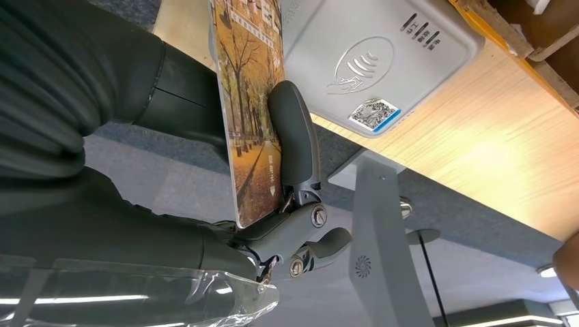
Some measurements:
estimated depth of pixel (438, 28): 13.8 cm.
